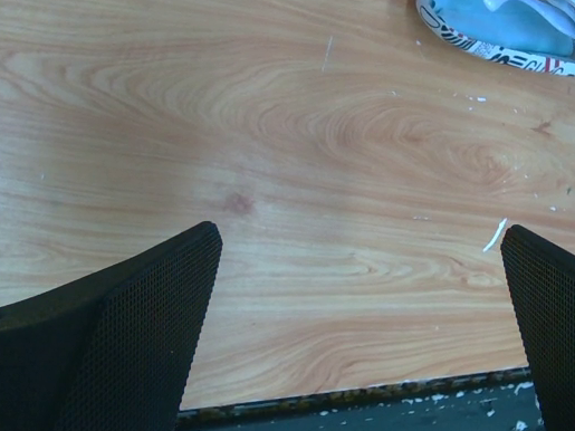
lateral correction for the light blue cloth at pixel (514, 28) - right: 9.8 centimeters
